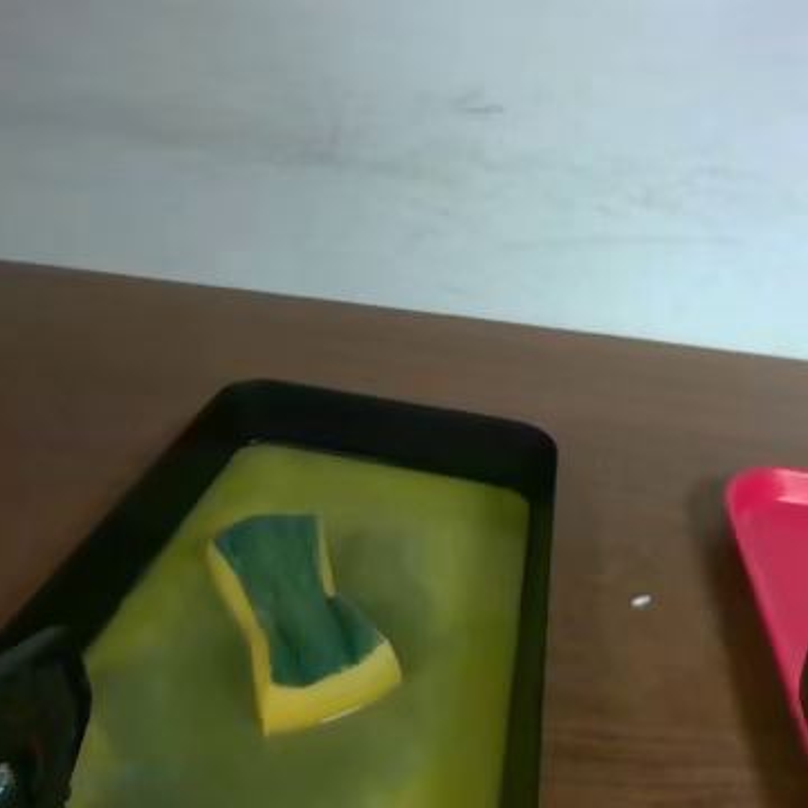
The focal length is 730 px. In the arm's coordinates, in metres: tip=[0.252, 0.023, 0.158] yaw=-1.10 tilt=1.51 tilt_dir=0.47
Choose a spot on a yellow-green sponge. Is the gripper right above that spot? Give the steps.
Yellow-green sponge: at (322, 654)
Going straight down, the gripper lands: below the picture
Gap right in the picture ≈ -0.032 m
Gap up in the picture ≈ 0.121 m
Picture right, in the arm's axes = (cos(yaw), sin(yaw)) = (cos(-1.10), sin(-1.10)) = (0.454, -0.891)
Picture up, in the arm's axes = (-sin(yaw), cos(yaw)) = (0.891, 0.454)
Move = gap right × picture right + gap up × picture up = -0.032 × (0.454, -0.891) + 0.121 × (0.891, 0.454) = (0.093, 0.083) m
New position = tip + move = (0.252, 0.023) + (0.093, 0.083) = (0.345, 0.106) m
Distance to move = √(0.093² + 0.083²) = 0.125 m
Lined up (within 0.02 m)? 0.125 ≥ 0.02, so no
